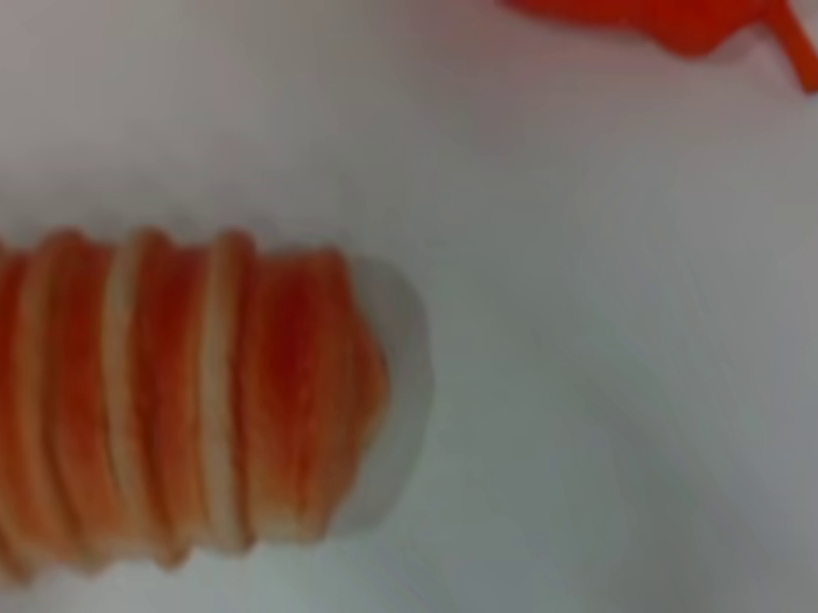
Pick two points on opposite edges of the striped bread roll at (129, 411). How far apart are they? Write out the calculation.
Actual size ≈ 5.5 cm
Opposite edges: (116, 243), (142, 557)
Size in pixels = √((142 - 116)² + (557 - 243)²) = 315 px
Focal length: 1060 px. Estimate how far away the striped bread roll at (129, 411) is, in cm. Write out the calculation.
Depth = focal length · actual size / size in pixels = 1060 · 5.5 / 315 = 18.5 cm
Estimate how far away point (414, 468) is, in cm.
20.9
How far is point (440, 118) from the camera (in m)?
0.212
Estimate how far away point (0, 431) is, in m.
0.175
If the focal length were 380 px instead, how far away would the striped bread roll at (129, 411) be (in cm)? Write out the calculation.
Depth = focal length · actual size / size in pixels = 380 · 5.5 / 315 = 6.6 cm
